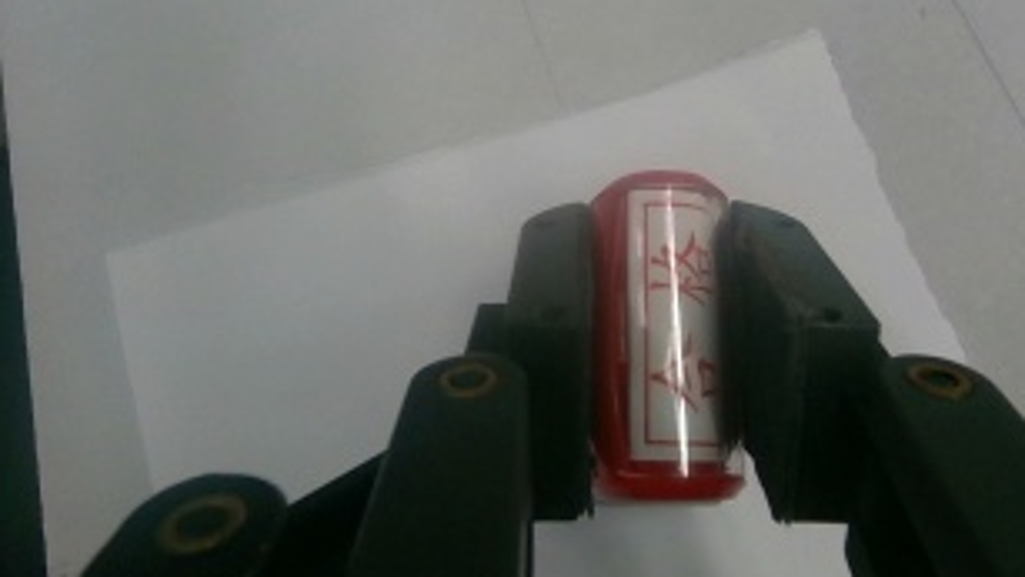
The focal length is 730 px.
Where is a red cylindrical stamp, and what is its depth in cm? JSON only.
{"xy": [666, 451], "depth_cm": 8.5}
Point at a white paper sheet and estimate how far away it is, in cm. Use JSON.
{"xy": [292, 301], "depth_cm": 13.4}
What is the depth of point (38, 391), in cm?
12.7
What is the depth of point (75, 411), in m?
0.13
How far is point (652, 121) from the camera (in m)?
0.15
